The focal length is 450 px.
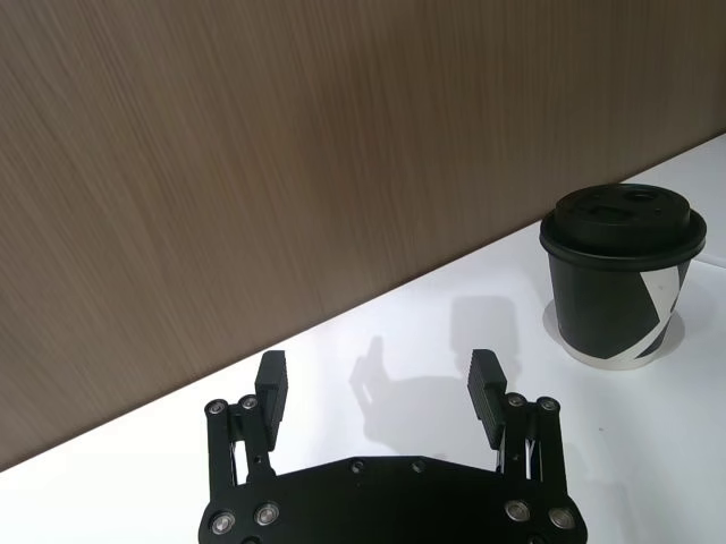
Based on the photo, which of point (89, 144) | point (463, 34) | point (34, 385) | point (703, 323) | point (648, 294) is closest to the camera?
point (648, 294)

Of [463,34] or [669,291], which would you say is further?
[463,34]

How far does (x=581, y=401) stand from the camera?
0.271 meters

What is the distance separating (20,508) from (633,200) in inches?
17.31

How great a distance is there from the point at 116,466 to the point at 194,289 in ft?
0.442

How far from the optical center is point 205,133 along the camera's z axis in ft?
1.017

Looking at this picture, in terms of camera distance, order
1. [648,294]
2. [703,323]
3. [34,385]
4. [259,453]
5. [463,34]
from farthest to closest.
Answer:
[463,34] → [34,385] → [703,323] → [648,294] → [259,453]

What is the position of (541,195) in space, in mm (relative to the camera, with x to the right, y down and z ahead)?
(198, -87, 490)

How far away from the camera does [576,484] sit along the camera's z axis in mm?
231

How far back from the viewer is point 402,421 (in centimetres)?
29.0

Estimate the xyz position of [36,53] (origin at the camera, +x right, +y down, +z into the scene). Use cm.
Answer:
(-18.8, -12.7, 25.5)

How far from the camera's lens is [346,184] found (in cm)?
37.6

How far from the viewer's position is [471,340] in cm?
34.4

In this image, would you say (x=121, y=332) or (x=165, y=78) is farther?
(x=121, y=332)

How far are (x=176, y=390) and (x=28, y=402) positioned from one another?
0.335 ft

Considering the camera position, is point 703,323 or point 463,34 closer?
point 703,323

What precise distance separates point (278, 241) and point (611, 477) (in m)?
0.275

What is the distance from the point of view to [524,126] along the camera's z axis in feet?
1.448

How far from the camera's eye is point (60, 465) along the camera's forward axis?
31.8 cm

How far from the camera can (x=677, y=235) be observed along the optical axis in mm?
241

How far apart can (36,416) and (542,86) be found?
0.521m

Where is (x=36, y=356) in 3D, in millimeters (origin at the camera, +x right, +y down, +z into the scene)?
(-233, 59, 317)

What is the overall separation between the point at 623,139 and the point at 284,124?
1.346ft
